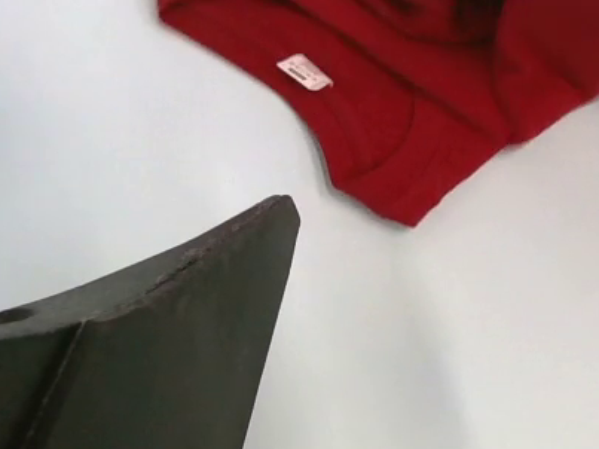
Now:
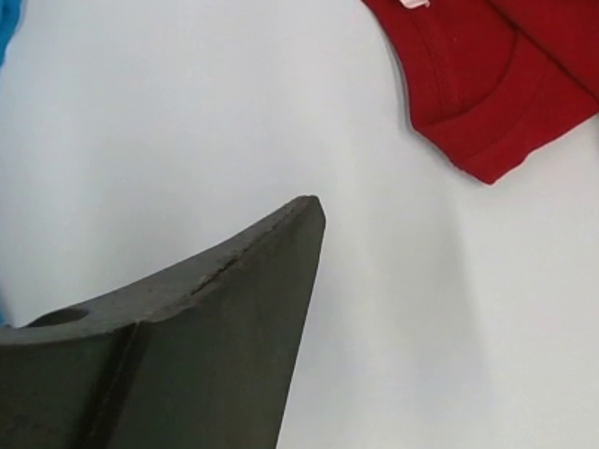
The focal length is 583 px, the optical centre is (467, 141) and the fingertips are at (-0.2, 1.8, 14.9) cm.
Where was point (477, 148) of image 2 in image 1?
[395, 196]
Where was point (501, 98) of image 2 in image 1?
[410, 150]
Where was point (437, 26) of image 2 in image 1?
[343, 99]
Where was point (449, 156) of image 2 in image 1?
[371, 207]
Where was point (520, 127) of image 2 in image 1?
[431, 171]
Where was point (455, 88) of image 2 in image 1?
[367, 148]
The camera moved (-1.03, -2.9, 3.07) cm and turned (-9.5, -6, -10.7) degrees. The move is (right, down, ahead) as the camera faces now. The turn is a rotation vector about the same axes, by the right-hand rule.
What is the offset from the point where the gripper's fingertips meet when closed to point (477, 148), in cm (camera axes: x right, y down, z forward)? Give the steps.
Match in image 1: (395, 196)
Lens distortion: small
With the camera's turn undone = (395, 196) rotated by (9.5, 6, 10.7) degrees = (456, 91)
Shift in y = 91 - 148 = -57 px
Pixels from centre = 91 - 141 = -50 px
Depth = (focal length * move down - pixels from centre * move ahead) / shift = (583 * (-2.9) - (-50) * 3.07) / (-57) = (-1690.7 - (-153.5)) / (-57) = -1537.2 / (-57) = 27.0 cm
Right of the camera = (x - centre x) * depth / focal length = (477 - 467) * 27.0 / 583 = 0.5 cm
Down from the camera = (y - centre y) * depth / focal length = (148 - 141) * 27.0 / 583 = 0.3 cm
From the fingertips = (right, down, depth) - fingertips = (0.5, 0.3, 27.0) - (-0.2, 1.8, 14.9) = (0.7, -1.5, 12.1) cm
Between the fingers? no
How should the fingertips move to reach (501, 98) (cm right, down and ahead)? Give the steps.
Match in image 1: (410, 150)
Lens distortion: small
With the camera's turn undone = (410, 150) rotated by (9.5, 6, 10.7) degrees = (479, 48)
Shift in y = 48 - 98 = -50 px
Pixels from centre = 48 - 141 = -93 px
Depth = (focal length * move down - pixels from centre * move ahead) / shift = (583 * (-2.9) - (-93) * 3.07) / (-50) = (-1690.7 - (-285.51)) / (-50) = -1405.19 / (-50) = 28.1 cm
Right of the camera = (x - centre x) * depth / focal length = (501 - 467) * 28.1 / 583 = 1.6 cm
Down from the camera = (y - centre y) * depth / focal length = (98 - 141) * 28.1 / 583 = -2.1 cm
From the fingertips = (right, down, depth) - fingertips = (1.6, -2.1, 28.1) - (-0.2, 1.8, 14.9) = (1.8, -3.9, 13.2) cm
Between the fingers? no
